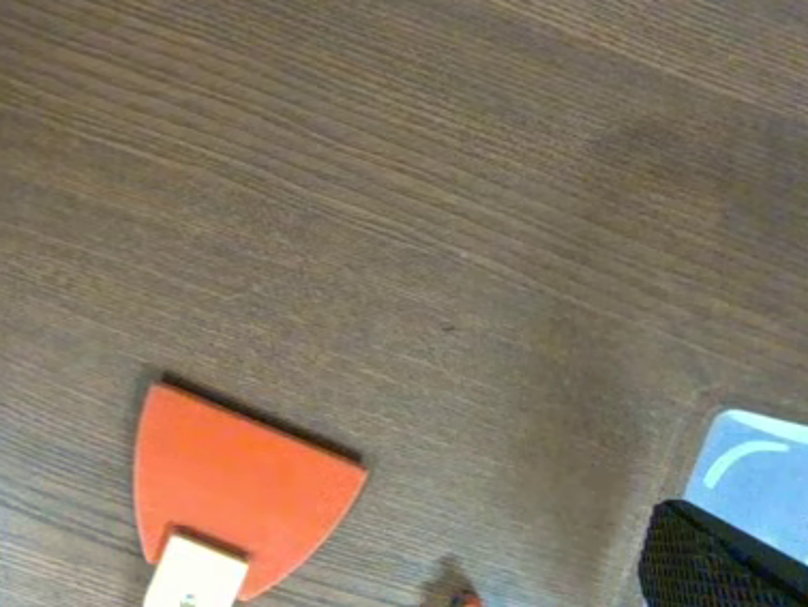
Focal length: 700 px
<question>How far does the TCP still need to travel forward to reach the level of the orange scraper, in centimeters? No need to be exact.</question>
<answer>15cm.</answer>
<question>Relative to the gripper, is the orange scraper on the left?</question>
<answer>Yes.</answer>
